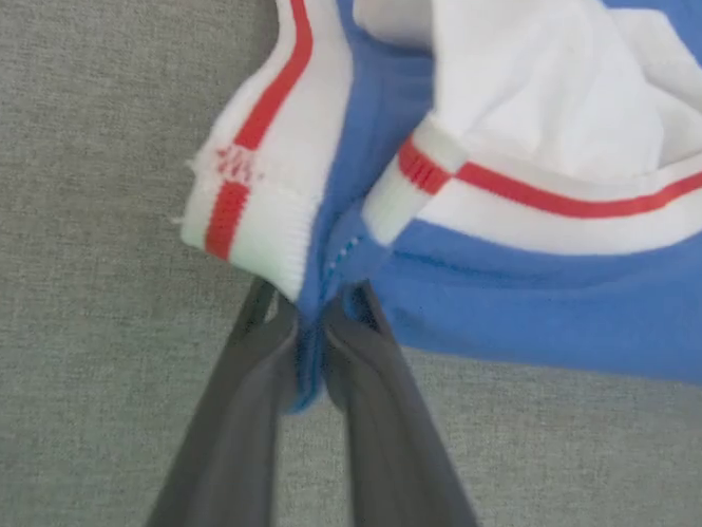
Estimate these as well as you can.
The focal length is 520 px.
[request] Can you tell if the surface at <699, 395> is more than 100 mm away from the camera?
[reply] Yes
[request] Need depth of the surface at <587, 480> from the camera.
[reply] 207 mm
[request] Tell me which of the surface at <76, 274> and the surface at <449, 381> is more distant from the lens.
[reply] The surface at <449, 381>
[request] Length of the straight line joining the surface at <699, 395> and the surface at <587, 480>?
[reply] 65 mm
